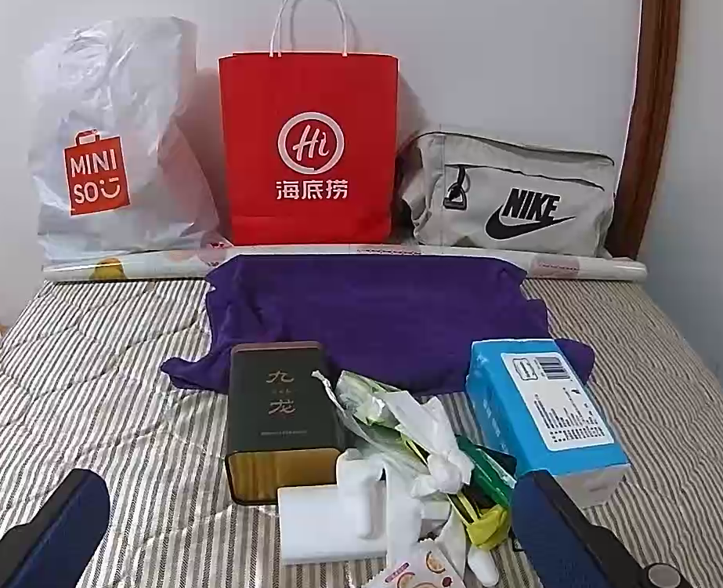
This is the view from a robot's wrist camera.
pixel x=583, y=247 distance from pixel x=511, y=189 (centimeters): 15
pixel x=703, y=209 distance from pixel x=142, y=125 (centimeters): 86
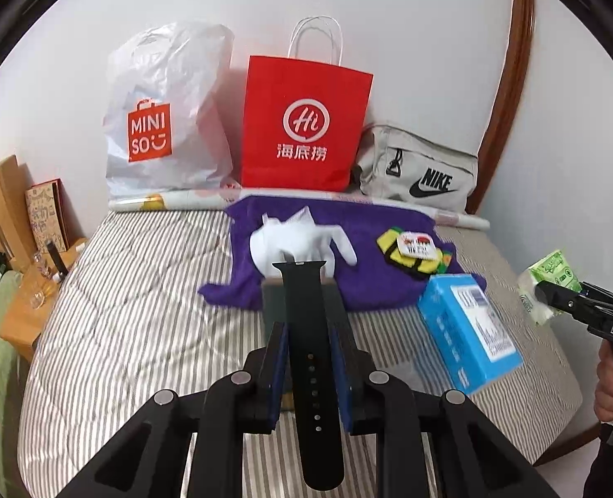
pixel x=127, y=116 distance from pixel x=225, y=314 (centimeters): 37
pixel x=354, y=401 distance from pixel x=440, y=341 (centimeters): 27
